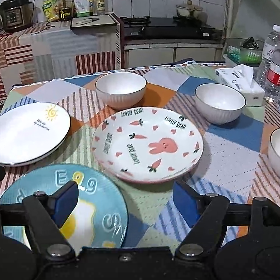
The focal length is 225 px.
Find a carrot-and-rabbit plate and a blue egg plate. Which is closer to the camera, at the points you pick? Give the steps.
Carrot-and-rabbit plate: at (147, 144), depth: about 42.0 cm
Blue egg plate: at (86, 220), depth: about 29.9 cm
Depths: 29.9 < 42.0
Answer: blue egg plate
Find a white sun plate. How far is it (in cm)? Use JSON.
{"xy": [27, 134], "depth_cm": 45.8}
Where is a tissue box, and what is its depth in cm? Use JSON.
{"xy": [242, 82], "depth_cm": 51.4}
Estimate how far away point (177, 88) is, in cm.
60.2
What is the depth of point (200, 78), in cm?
64.7
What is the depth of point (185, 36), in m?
1.420
